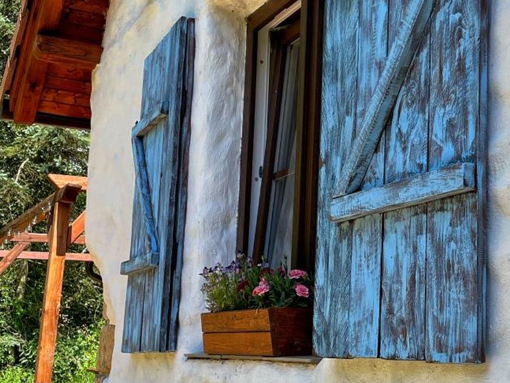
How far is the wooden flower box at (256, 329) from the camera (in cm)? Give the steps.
Edge pixels: (202, 331), (311, 331)
Physical size ≈ 39.0 cm
Apparent size = 311 − 202 = 109 px
Focal length ≈ 940 px
Distance from the camera = focal length × physical size ÷ apparent size = 940 × 39.0 ÷ 109 = 336.3 cm
